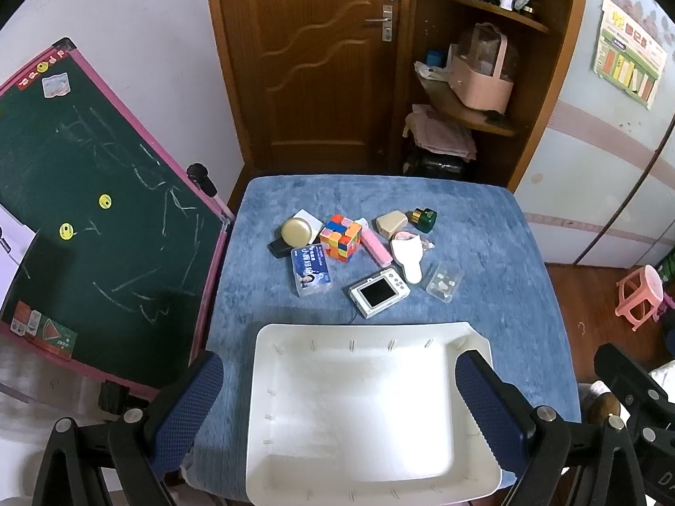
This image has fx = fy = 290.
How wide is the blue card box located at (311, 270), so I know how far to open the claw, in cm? 5.7 centimetres
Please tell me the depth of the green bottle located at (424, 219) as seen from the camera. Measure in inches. 20.8 inches
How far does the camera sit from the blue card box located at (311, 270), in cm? 46.7 centimetres
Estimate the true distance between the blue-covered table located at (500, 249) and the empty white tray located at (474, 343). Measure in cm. 25.5 centimetres
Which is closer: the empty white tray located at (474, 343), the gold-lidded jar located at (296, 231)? the empty white tray
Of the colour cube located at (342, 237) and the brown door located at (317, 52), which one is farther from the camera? the brown door
